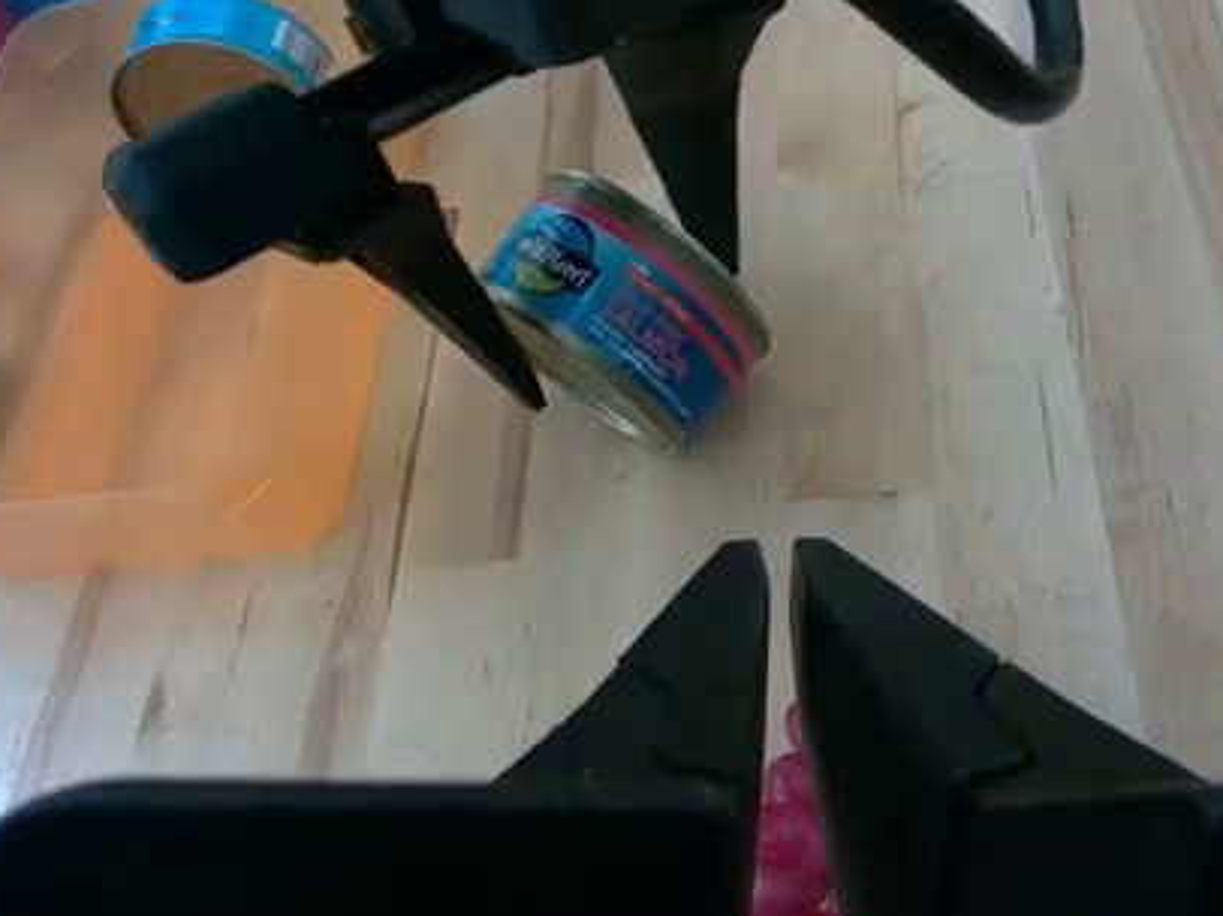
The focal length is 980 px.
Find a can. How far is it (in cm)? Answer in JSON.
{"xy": [631, 314], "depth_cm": 25.7}
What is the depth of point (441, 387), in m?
0.356
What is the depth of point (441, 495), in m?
0.333
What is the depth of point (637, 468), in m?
0.318
